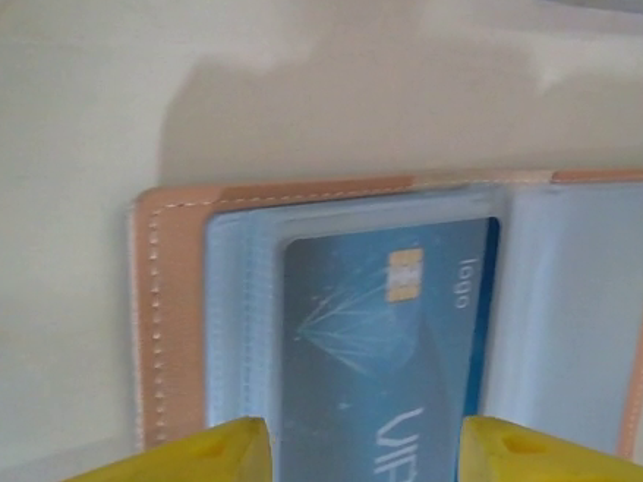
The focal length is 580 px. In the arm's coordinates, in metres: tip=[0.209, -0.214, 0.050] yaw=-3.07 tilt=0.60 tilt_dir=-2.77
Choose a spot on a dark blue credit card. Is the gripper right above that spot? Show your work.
Dark blue credit card: at (385, 320)
Going straight down, the gripper lands at: (296, 381)
Error right in the picture ≈ 0.021 m
Error up in the picture ≈ 0.009 m
Picture right, in the arm's axes = (cos(yaw), sin(yaw)) = (cos(-3.07), sin(-3.07)) = (-0.997, -0.072)
Picture up, in the arm's axes = (-sin(yaw), cos(yaw)) = (0.072, -0.997)
Move = error right * picture right + error up * picture up = 0.021 * (-0.997, -0.072) + 0.009 * (0.072, -0.997) = (-0.020, -0.010) m
Target = tip + move = (0.209, -0.214) + (-0.020, -0.010) = (0.189, -0.224) m
Distance to move = sqrt((-0.020)^2 + (-0.010)^2) = 0.022 m
Lined up (within 0.02 m)? 0.022 >= 0.02, so no
